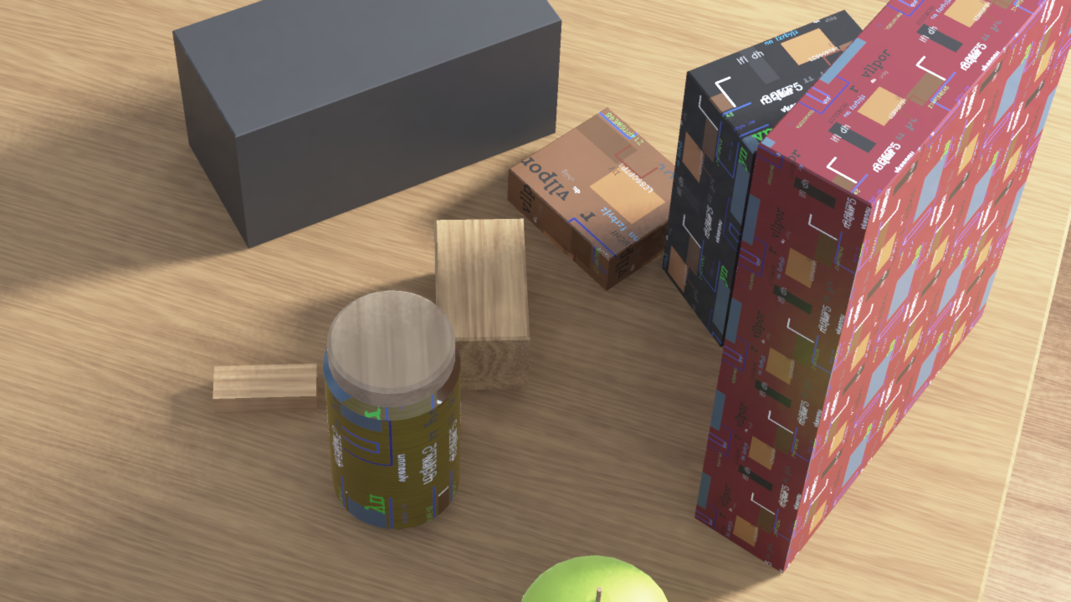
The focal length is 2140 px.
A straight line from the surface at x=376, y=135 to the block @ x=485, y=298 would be 4.8 in long.
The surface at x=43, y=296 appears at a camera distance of 46.0 in.
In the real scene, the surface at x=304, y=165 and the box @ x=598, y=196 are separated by 6.4 in, point to point.
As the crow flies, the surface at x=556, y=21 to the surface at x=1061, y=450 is 37.9 in.
